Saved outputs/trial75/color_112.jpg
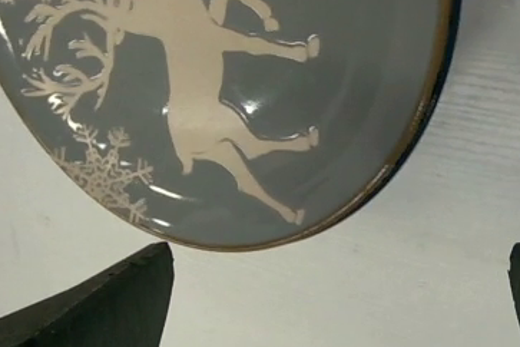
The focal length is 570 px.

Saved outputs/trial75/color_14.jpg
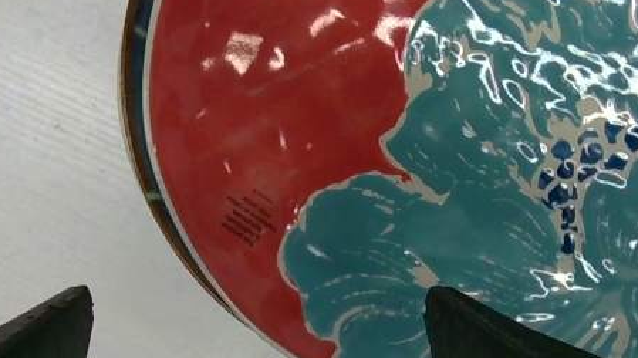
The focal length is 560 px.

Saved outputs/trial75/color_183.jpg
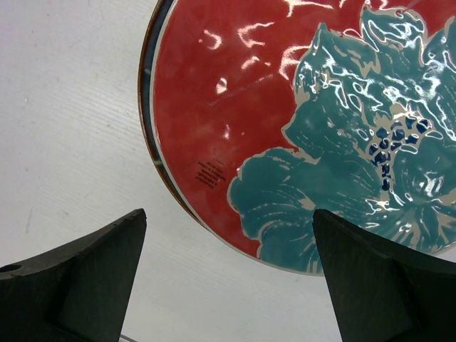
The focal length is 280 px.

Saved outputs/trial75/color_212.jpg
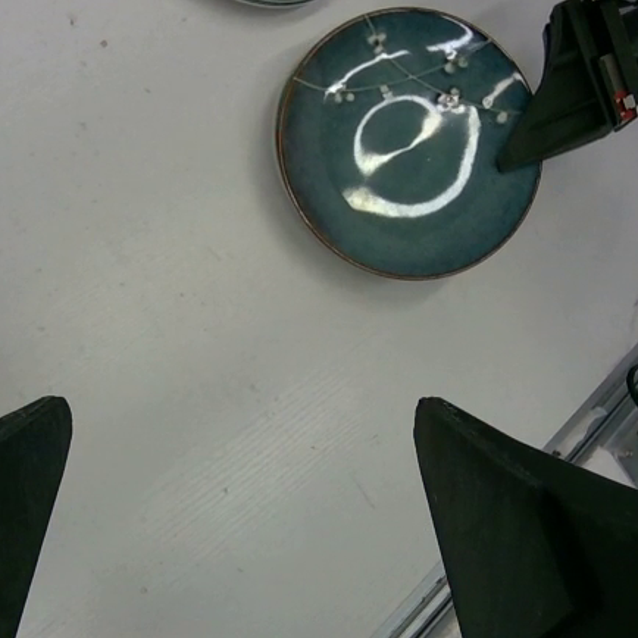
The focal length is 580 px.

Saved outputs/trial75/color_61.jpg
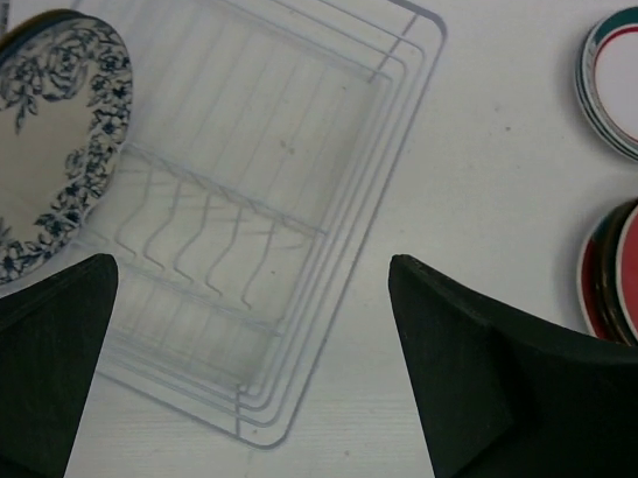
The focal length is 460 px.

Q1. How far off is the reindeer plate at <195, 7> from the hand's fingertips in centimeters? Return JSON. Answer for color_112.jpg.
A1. {"value_cm": 12.4}

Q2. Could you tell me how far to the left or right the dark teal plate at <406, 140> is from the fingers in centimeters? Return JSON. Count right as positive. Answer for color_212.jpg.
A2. {"right_cm": 12.8}

